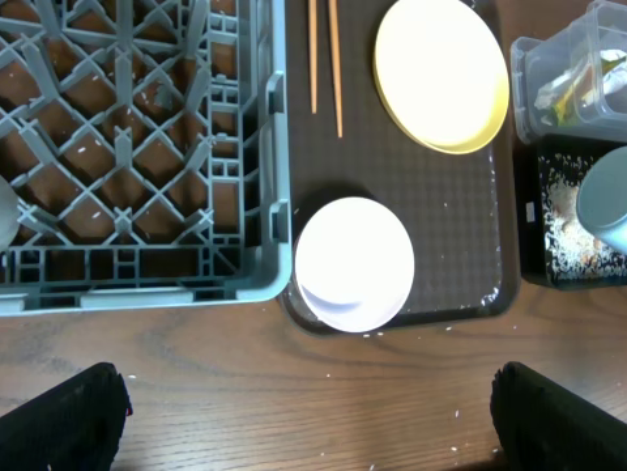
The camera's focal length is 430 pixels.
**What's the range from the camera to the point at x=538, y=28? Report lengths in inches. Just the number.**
22.2

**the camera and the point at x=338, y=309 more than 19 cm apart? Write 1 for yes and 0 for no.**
1

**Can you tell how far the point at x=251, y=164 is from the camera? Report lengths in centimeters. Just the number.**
37.9

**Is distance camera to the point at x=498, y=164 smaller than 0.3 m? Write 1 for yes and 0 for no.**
0

